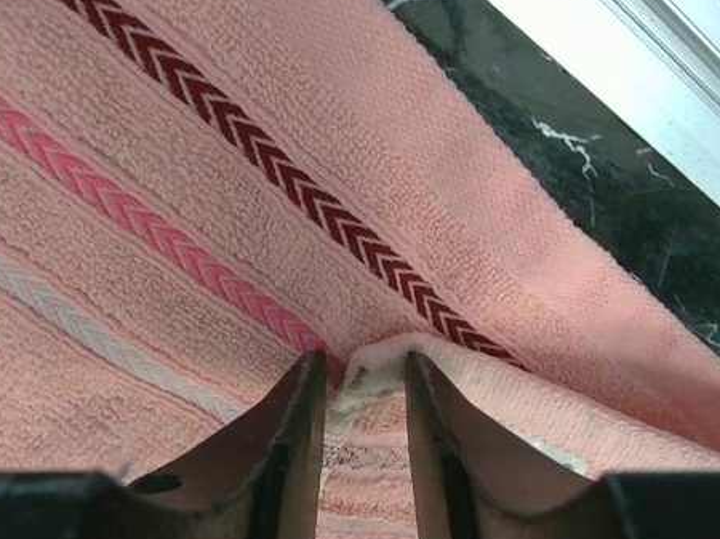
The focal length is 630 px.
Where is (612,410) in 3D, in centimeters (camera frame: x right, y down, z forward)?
(6.7, 3.8, 16.4)

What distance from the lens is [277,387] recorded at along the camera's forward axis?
11.9 centimetres

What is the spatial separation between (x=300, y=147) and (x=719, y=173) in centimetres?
9.8

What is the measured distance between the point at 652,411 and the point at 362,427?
0.267 feet

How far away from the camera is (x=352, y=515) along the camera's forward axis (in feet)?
0.56

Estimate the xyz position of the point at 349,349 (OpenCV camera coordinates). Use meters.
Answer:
(-0.002, 0.020, 0.153)

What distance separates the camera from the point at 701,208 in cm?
14.7

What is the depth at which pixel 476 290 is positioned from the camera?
15.1 centimetres

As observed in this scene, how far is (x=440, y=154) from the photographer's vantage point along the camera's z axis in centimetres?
14.0

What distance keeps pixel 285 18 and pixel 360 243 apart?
0.05 metres

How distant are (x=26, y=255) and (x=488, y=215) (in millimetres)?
103

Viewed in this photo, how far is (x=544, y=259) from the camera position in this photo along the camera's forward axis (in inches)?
5.93

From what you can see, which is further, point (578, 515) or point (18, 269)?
point (18, 269)

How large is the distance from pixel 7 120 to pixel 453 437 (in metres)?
0.11

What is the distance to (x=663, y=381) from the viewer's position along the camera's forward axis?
16.9 centimetres

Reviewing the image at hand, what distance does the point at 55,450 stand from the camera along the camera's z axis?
0.15 meters

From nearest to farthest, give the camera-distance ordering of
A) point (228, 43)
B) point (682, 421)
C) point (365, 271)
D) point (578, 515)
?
point (578, 515) → point (228, 43) → point (365, 271) → point (682, 421)

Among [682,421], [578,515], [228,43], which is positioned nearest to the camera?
[578,515]

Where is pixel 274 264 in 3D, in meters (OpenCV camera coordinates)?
(-0.019, -0.001, 0.143)

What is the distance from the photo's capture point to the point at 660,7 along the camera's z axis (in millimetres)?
129

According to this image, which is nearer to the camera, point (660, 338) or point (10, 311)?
point (10, 311)

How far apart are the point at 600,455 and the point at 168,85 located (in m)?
0.14

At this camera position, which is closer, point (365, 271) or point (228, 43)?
point (228, 43)
